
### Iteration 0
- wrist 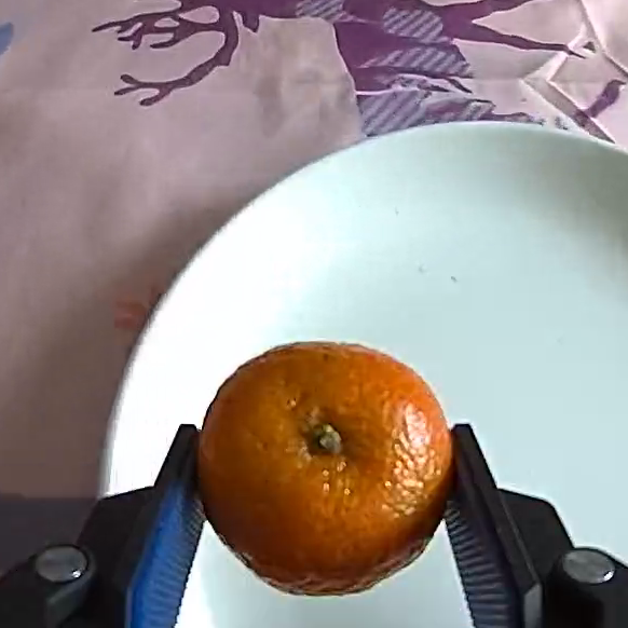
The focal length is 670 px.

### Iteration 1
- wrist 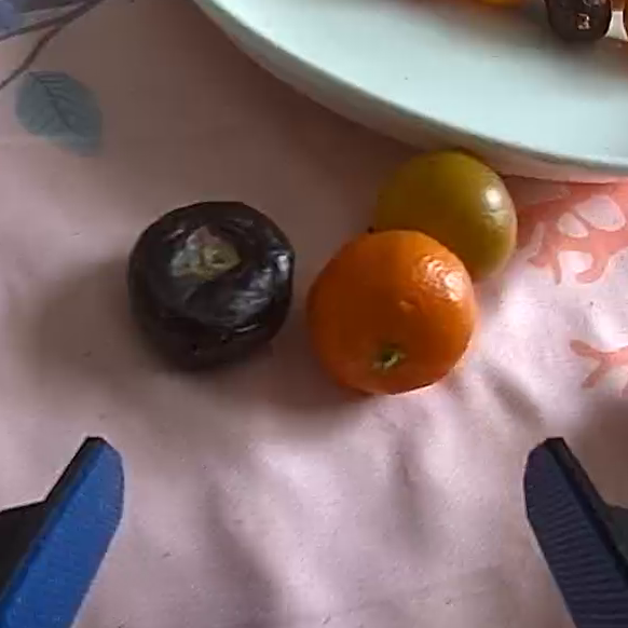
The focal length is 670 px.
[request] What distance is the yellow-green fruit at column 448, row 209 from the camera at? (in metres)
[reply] 0.160 m
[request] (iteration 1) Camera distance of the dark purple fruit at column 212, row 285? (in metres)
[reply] 0.150 m
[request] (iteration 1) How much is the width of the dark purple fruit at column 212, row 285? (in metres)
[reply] 0.038 m
